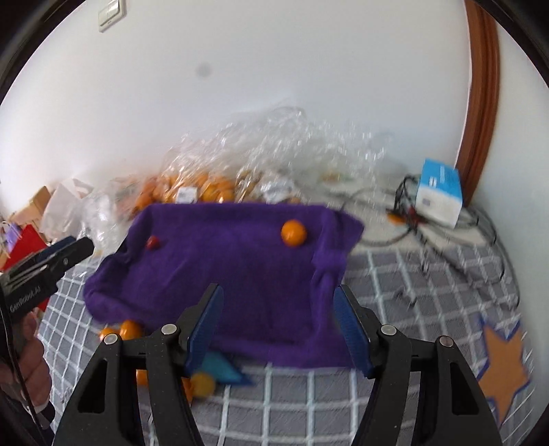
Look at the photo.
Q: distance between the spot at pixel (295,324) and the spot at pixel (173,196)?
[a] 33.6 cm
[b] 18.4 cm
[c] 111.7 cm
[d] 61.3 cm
a

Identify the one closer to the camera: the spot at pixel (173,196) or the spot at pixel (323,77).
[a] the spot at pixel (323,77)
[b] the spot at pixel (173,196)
a

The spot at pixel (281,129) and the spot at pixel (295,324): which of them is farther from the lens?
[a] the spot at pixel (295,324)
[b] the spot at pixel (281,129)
b

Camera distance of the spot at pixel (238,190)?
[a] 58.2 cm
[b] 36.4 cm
b

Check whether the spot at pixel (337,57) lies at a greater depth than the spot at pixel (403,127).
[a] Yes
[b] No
b

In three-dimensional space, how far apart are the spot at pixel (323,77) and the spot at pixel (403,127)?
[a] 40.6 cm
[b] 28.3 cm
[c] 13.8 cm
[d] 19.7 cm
d

